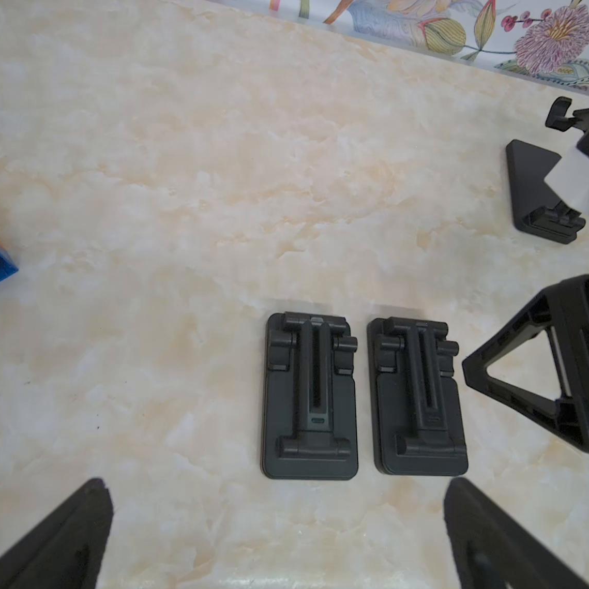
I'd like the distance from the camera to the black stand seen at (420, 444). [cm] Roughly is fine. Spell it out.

twenty-five centimetres

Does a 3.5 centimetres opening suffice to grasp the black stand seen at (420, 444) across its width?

no

